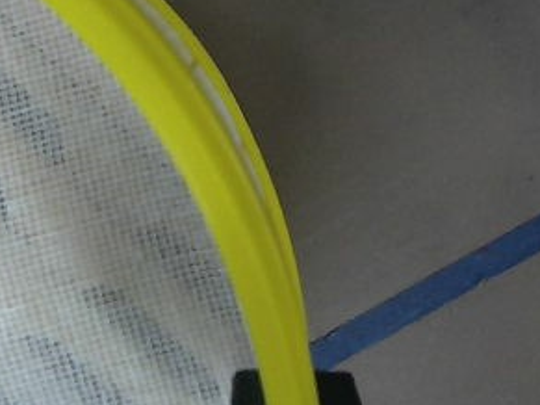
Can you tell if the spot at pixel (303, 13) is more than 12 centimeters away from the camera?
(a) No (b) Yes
b
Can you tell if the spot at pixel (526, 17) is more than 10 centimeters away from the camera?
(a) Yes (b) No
a
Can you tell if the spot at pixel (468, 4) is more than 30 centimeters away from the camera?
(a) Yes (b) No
b
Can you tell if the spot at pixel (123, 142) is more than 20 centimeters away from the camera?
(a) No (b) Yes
a
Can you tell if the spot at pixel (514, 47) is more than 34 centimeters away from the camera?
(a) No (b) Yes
a
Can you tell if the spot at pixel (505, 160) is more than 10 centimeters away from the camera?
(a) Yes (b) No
a
